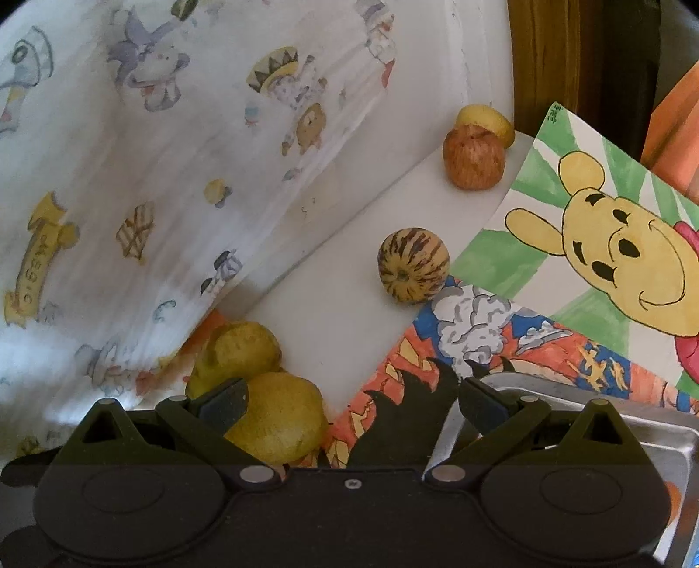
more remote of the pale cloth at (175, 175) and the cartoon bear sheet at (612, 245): the cartoon bear sheet
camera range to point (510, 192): 27.0cm
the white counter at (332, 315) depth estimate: 24.4cm
